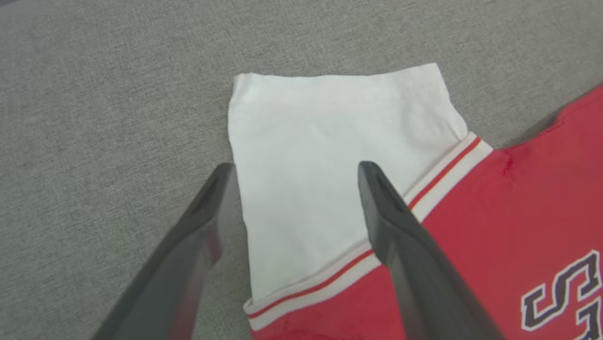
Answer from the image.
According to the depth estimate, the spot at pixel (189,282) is 3 in from the camera.
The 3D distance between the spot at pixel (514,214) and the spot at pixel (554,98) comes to 4 in.
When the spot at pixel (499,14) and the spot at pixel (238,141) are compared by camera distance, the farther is the spot at pixel (499,14).
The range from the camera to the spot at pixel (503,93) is 8 in.
